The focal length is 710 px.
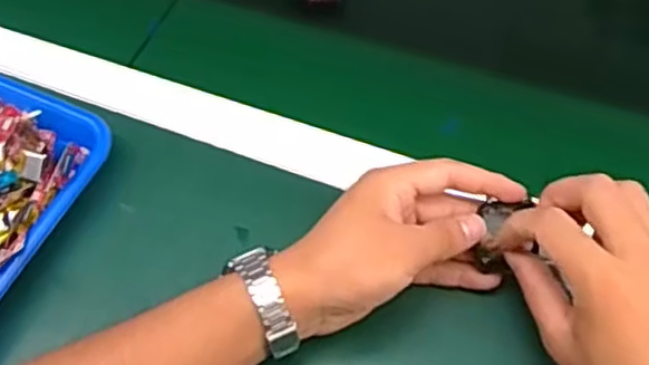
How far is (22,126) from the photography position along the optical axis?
0.47 meters

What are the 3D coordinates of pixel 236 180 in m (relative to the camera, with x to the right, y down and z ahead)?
(-0.065, -0.003, 0.513)

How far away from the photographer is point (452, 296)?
17.58 inches

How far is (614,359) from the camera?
0.36m

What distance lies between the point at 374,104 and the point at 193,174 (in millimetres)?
188

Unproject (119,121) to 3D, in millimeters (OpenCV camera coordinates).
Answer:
(-145, -44, 486)

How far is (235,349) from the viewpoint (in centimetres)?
37.7

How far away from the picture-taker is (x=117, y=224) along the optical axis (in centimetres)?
47.4

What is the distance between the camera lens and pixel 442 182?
0.41 m

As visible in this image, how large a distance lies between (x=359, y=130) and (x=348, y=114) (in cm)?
1.7

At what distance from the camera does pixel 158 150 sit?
1.617 feet

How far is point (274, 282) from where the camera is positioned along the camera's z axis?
0.38m

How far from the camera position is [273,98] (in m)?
0.60

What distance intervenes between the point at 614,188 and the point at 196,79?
1.091 feet

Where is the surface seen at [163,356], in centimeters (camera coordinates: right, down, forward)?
(-8.2, 8.6, 36.2)
